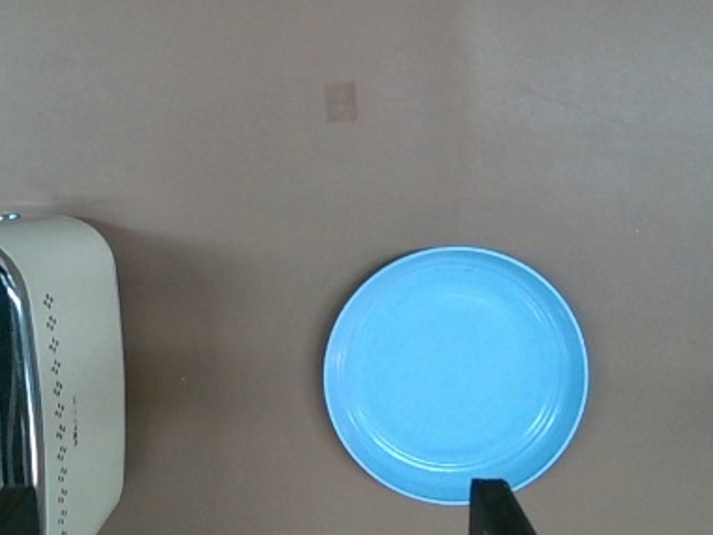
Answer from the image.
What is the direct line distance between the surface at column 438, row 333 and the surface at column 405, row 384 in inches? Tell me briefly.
Roughly 1.9 in in a straight line.
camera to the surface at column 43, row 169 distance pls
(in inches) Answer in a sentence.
The surface at column 43, row 169 sits about 21.8 in away.
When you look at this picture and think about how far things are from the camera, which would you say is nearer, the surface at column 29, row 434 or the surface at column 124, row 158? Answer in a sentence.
That's the surface at column 29, row 434.
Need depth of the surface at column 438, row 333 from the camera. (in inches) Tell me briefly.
22.5 in from the camera.
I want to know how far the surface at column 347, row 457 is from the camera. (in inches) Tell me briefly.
Approximately 23.2 in.
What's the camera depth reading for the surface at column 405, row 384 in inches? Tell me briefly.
22.7 in.
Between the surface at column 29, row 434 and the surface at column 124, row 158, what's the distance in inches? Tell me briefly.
About 9.4 in apart.
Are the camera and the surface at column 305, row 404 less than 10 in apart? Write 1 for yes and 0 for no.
0
